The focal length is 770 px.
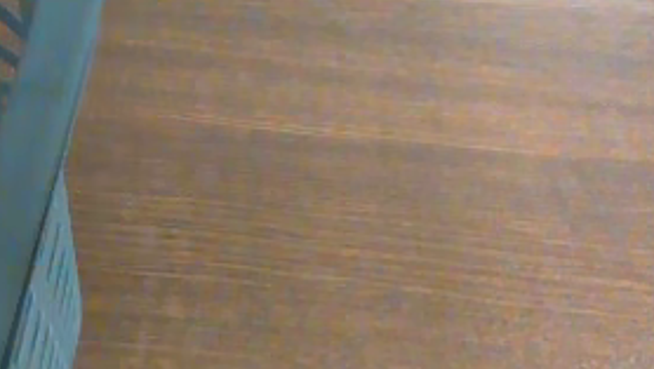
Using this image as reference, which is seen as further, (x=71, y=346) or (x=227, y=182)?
(x=227, y=182)

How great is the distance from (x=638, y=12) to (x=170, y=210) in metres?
0.360

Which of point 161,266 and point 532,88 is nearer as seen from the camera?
point 161,266

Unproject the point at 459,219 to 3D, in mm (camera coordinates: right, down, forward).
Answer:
(80, 23, 494)

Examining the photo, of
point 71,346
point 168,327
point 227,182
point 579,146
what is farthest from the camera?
point 579,146

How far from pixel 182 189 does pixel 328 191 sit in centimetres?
9.2

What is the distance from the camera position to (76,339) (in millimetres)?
415

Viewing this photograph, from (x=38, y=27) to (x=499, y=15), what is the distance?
440mm

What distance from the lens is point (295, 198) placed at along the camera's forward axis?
1.595ft

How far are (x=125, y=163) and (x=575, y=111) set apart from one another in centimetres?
29.8

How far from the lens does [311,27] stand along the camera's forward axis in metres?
0.549

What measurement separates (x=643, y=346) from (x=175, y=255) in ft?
0.914

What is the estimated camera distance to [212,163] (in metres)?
0.490

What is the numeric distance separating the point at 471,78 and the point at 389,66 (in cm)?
5.5

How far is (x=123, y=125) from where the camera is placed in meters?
0.494

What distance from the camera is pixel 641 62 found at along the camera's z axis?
56.7cm

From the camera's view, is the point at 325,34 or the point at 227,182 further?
the point at 325,34

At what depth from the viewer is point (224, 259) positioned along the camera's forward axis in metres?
0.460

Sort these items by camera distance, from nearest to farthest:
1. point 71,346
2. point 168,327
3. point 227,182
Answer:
point 71,346 < point 168,327 < point 227,182

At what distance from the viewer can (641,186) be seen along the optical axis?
0.521 metres

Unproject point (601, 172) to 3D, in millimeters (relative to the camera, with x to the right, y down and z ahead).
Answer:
(171, -6, 522)

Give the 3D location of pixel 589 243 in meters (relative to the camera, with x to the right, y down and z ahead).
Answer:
(0.157, 0.037, 0.498)

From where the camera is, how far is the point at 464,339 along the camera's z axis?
458mm
